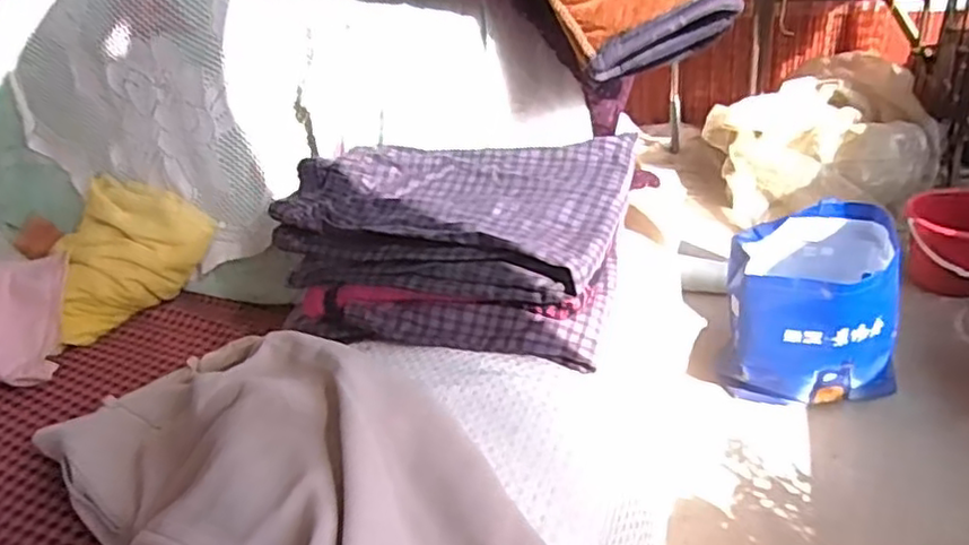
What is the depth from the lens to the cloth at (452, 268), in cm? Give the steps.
Edge pixels: (270, 210), (626, 210)
Physical size parallel to the image plane ≈ 33.8 cm
Size in pixels = 626 − 270 = 356 px
Focal length ≈ 730 px
Depth = focal length × physical size / size in pixels = 730 × 33.8 / 356 = 69.3 cm
